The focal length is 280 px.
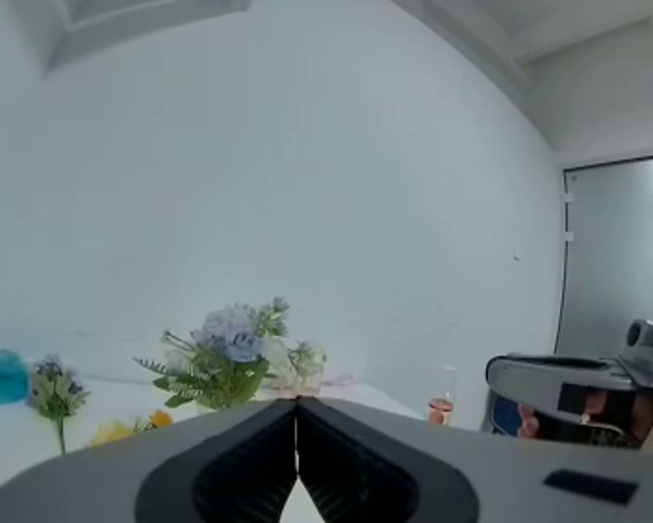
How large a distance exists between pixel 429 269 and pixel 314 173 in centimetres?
64.5

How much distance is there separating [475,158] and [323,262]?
3.577 ft

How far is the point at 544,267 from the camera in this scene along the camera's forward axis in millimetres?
1914

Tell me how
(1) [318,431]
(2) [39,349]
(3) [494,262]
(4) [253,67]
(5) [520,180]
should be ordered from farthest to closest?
(5) [520,180], (3) [494,262], (4) [253,67], (2) [39,349], (1) [318,431]

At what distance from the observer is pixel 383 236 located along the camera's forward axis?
3.415ft

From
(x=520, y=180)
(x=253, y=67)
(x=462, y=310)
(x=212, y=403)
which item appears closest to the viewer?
(x=212, y=403)

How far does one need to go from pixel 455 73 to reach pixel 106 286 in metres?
1.860

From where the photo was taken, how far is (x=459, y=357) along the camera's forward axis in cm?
132.9

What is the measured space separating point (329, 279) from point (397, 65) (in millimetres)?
1003

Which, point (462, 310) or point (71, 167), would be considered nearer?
point (71, 167)

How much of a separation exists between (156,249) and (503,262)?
173.2 centimetres

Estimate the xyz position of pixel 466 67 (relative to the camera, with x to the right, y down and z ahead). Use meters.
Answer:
(0.861, -1.136, 1.402)

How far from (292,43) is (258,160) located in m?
0.485

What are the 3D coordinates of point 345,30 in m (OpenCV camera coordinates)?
(0.105, -0.946, 0.958)

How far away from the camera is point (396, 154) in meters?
1.076

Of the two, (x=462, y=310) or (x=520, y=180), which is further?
(x=520, y=180)

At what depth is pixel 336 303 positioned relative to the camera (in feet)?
3.095

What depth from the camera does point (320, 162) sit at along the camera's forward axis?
90.0cm

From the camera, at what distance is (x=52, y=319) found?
512 mm

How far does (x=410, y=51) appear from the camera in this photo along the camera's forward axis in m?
1.151

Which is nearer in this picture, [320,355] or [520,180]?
[320,355]

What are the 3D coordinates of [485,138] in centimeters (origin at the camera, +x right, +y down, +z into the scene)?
(92.5, -69.8, 145.1)

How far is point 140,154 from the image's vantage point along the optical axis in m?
0.620
